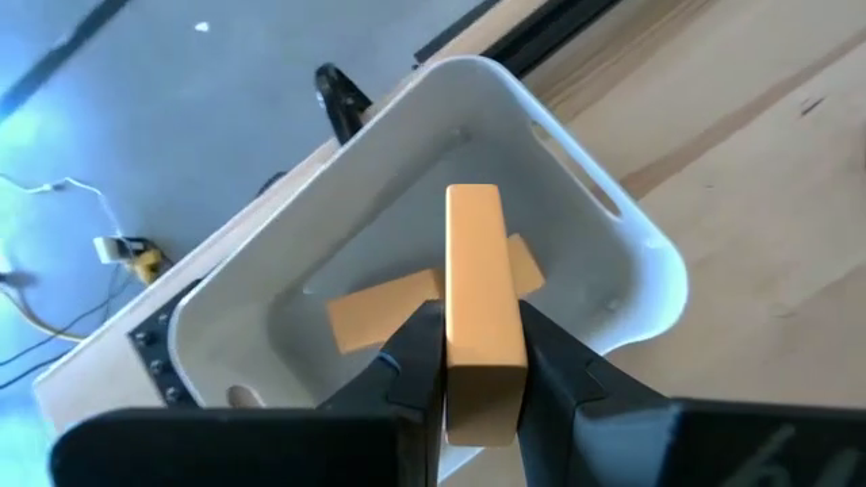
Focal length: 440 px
[request] Looking at the plain light-wood block at x=485, y=356, how wide is it?
[reply] Maybe 1.5 centimeters.
[request] Please give distance of the smooth white plastic bin at x=353, y=234 from the plain light-wood block at x=485, y=356.
[reply] The distance is about 19.4 centimeters.
